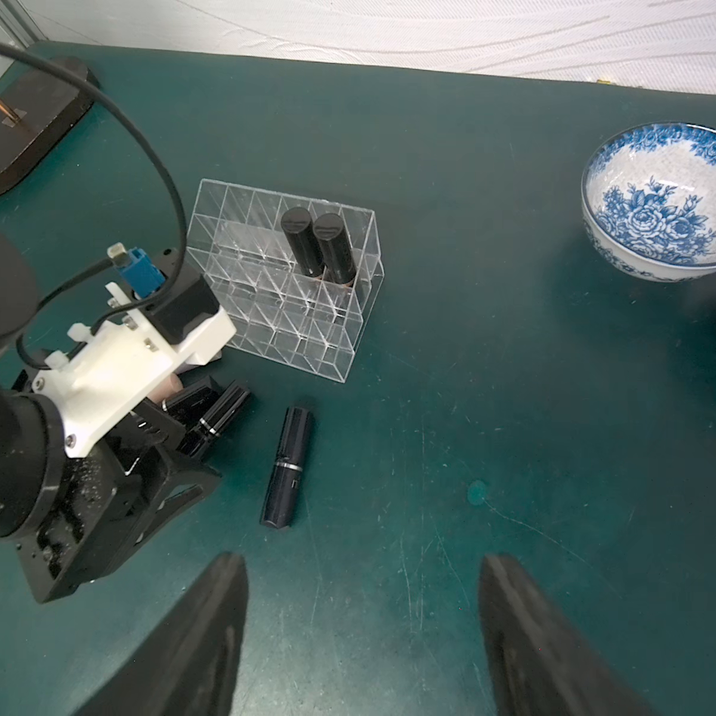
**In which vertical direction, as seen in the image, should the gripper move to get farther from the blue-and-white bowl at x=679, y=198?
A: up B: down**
B: down

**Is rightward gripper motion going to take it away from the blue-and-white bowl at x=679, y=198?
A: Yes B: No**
B: No

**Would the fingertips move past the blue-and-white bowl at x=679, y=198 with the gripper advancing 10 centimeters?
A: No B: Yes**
A: No

